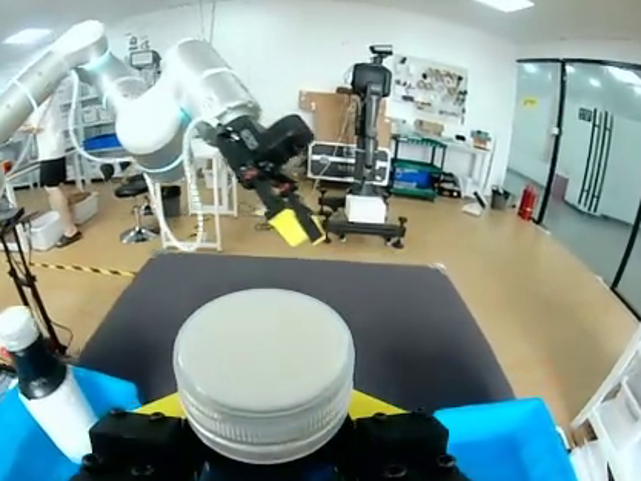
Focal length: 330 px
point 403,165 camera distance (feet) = 13
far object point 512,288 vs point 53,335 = point 512,288
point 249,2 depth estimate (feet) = 11
